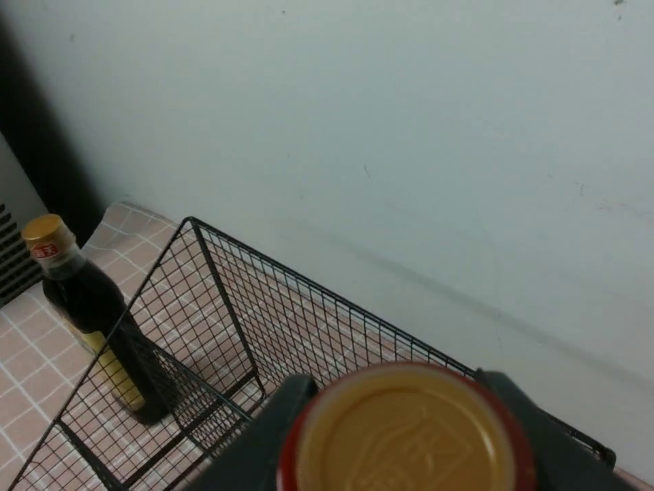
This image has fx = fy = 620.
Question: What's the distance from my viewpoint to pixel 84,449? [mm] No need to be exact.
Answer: 509

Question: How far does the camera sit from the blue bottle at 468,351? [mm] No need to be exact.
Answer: Not in frame

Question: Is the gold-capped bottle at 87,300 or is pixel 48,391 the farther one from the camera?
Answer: pixel 48,391

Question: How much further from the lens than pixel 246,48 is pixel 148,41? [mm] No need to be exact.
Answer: 113

